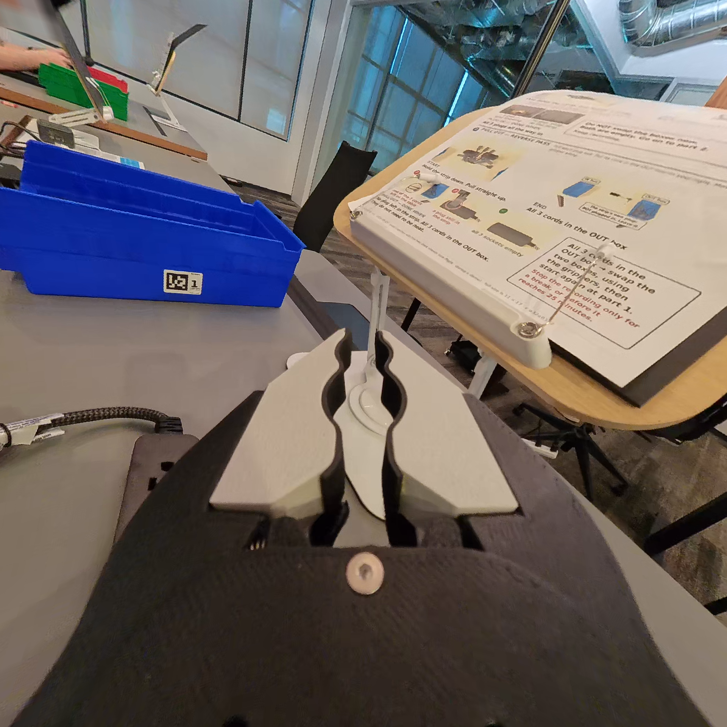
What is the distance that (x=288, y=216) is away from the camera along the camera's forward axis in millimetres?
4166

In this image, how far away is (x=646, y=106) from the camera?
27.3 centimetres

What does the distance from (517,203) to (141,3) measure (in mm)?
5308

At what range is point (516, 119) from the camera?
0.311 m

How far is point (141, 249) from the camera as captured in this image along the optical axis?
324 mm

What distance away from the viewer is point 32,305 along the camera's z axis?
0.973ft

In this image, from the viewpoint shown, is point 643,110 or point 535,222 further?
point 643,110

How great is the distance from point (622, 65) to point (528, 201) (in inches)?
172.40

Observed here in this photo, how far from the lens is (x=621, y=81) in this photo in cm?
299.5

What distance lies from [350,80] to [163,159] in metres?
4.403

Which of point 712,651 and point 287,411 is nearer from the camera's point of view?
point 287,411

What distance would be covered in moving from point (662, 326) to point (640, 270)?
0.144 ft

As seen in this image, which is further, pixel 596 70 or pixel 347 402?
pixel 596 70

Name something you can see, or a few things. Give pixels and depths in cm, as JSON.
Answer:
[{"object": "grey table", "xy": [118, 354], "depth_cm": 28.7}, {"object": "instruction board", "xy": [551, 236], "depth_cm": 22.2}, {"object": "blue bin", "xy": [149, 236], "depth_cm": 31.9}, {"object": "black power strip", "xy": [157, 464], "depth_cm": 19.1}]

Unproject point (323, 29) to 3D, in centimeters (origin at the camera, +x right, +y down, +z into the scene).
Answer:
(-53.3, -441.6, 403.1)

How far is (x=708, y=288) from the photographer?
0.556 ft

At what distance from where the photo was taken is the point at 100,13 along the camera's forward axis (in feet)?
10.214

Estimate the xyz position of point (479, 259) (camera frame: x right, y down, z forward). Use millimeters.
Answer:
(87, -78, 228)
